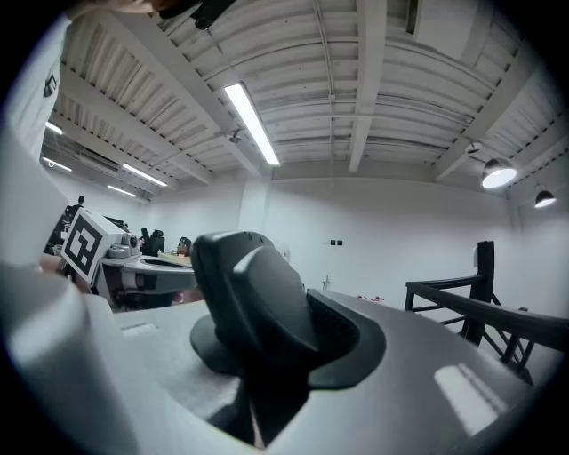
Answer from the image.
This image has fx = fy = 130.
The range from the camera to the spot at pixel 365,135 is 1.4 m.
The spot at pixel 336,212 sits 2.3 m from the camera.
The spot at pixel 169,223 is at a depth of 3.3 m.
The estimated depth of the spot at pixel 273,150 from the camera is 1.5 m.
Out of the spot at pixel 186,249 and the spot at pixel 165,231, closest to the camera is the spot at pixel 186,249.
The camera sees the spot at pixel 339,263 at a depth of 2.1 m.
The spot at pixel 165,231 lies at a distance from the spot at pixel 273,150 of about 4.2 m.
